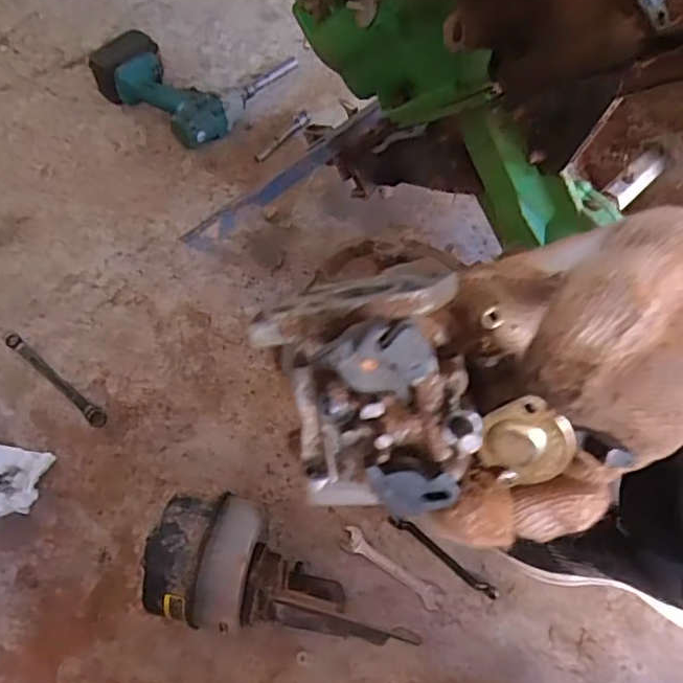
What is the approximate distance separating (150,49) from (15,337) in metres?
0.540

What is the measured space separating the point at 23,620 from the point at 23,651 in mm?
31

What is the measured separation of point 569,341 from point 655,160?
68.9 cm

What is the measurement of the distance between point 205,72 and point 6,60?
0.376m

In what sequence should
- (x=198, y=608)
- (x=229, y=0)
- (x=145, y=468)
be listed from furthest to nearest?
(x=229, y=0), (x=145, y=468), (x=198, y=608)

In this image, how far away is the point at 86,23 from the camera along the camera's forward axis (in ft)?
3.829

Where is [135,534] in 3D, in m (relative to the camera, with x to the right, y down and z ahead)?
(-0.240, 0.226, 0.692)

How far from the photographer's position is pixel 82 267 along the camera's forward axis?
0.885 meters

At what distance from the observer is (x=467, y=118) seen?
1.950 ft

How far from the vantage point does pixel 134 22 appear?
1.149 metres

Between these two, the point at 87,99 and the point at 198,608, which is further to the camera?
the point at 87,99

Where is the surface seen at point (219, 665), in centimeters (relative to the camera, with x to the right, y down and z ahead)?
(-12.8, 34.0, 62.0)

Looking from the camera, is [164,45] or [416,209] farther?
[164,45]

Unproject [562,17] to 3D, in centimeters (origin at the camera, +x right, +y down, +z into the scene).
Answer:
(13.3, -19.6, 36.0)

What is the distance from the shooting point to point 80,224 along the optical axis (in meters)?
0.921

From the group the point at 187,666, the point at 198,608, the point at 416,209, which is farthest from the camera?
the point at 416,209

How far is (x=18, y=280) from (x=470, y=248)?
67.5cm

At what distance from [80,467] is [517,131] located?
24.99 inches

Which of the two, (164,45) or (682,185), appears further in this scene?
(164,45)

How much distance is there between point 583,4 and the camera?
346 millimetres

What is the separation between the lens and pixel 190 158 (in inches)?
38.84

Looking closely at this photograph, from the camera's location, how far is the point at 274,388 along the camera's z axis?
79.1cm

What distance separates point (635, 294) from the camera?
14.8 cm
